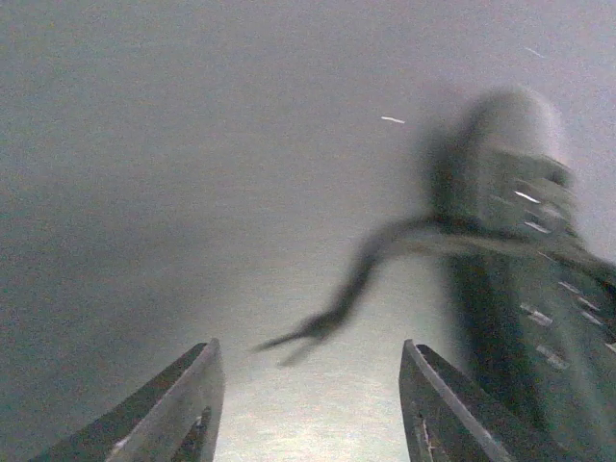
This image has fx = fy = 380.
How far is point (397, 256) away from point (337, 233)? In mm, please.
Answer: 38
Point (419, 411) to point (526, 179), how far? In mm, please.
Answer: 160
Which one is less deep in the scene, point (601, 335) or point (81, 396)?
Answer: point (81, 396)
What is the depth value of point (419, 411)? In mm, please.
Answer: 82
How far off is point (526, 179) from whoever took this picture? In mm, please.
Answer: 196
